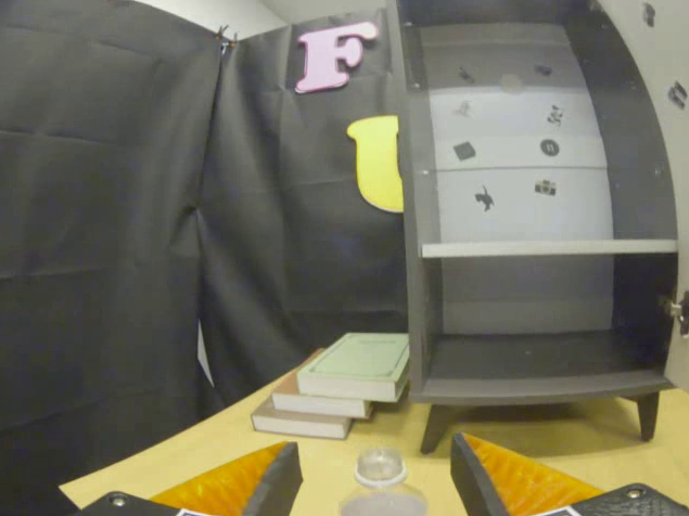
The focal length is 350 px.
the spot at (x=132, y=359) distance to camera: 76.2cm
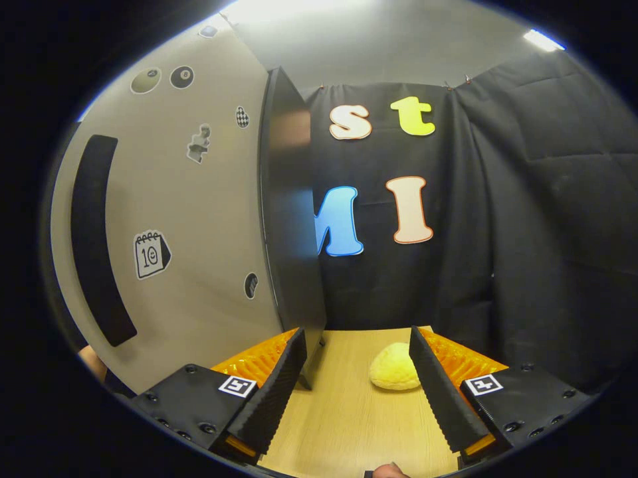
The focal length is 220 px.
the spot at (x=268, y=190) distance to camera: 34.5cm
